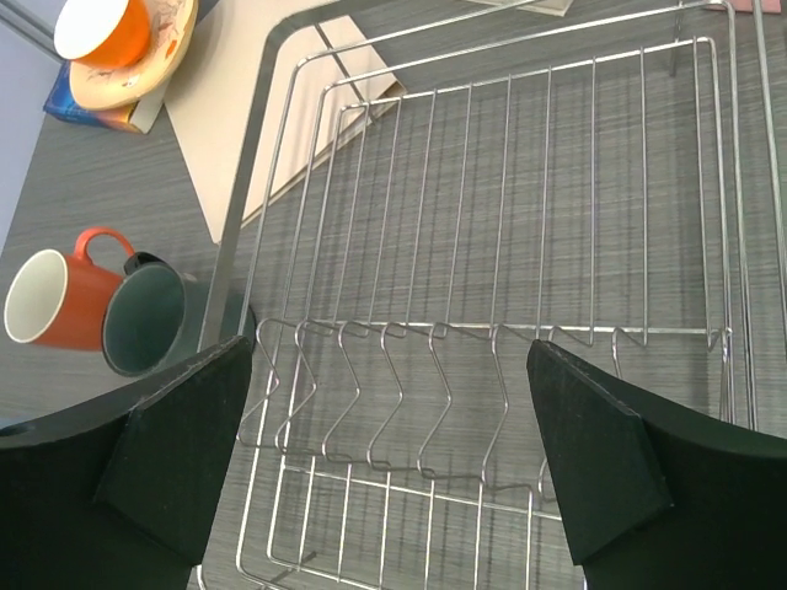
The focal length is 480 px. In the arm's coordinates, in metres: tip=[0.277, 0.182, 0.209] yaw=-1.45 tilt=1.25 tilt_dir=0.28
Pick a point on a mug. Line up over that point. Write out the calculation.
Mug: at (69, 318)
Spot straight below the gripper: (521, 411)
Error right in the image ≈ -0.340 m
Error up in the image ≈ 0.078 m
Image right, in the arm's axes = (cos(yaw), sin(yaw)) = (cos(-1.45), sin(-1.45)) = (0.121, -0.993)
Image up, in the arm's axes = (-sin(yaw), cos(yaw)) = (0.993, 0.121)
Move = error right × image right + error up × image up = -0.340 × (0.121, -0.993) + 0.078 × (0.993, 0.121) = (0.036, 0.347) m
New position = tip + move = (0.277, 0.182) + (0.036, 0.347) = (0.313, 0.529) m
Distance to move = √(0.036² + 0.347²) = 0.349 m
Lined up already (within 0.02 m)? 0.349 ≥ 0.02, so no
